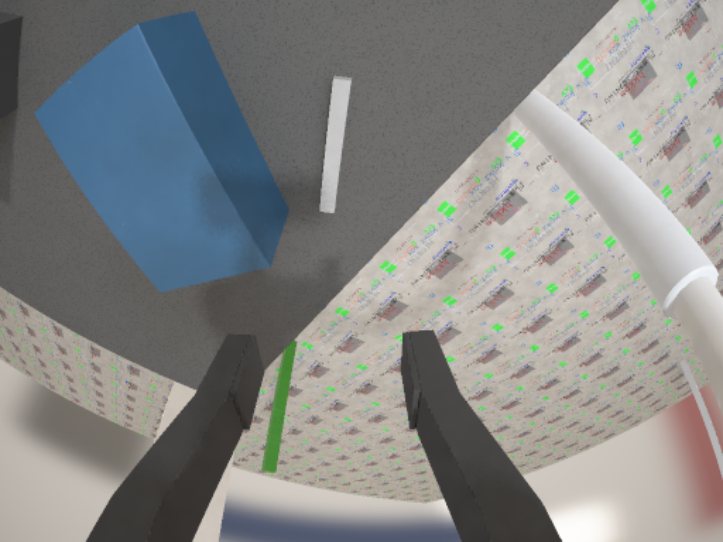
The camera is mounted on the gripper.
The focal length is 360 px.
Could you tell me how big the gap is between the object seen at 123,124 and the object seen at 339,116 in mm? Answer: 25 millimetres
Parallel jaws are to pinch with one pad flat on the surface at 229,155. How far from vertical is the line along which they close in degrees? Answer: 90°
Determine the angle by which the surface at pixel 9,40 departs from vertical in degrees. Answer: 0°
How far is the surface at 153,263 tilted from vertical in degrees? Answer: 90°
